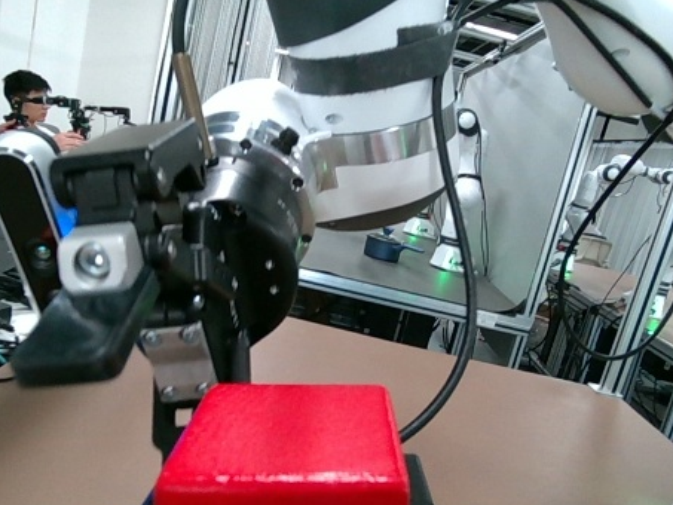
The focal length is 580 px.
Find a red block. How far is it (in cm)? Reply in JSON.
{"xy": [283, 490], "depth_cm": 11.5}
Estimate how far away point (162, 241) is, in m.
0.22
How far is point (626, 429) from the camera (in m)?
1.20
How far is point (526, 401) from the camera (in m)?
1.23
